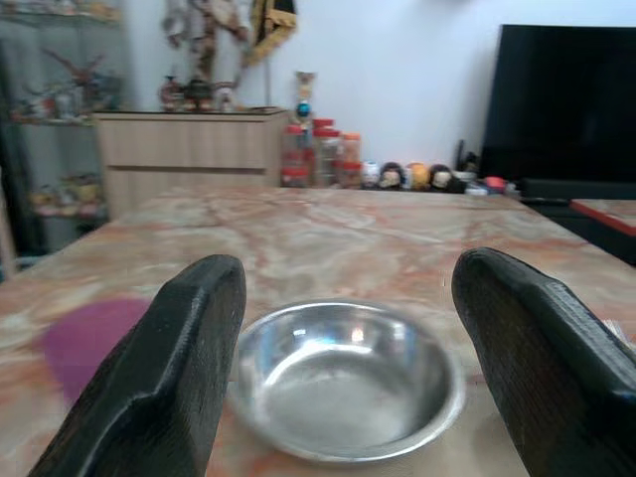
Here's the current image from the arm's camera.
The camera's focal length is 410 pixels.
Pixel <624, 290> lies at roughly 20.9 in from the camera.
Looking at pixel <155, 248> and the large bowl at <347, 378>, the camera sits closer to the large bowl at <347, 378>.
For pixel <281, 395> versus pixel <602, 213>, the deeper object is pixel <602, 213>.
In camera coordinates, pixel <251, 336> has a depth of 13.1 in.
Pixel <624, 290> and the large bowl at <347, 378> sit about 17.0 in from each other.
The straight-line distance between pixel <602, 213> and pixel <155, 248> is 38.0 in.
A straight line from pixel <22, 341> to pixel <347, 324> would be 12.5 in long.
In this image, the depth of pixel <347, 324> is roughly 14.7 in.
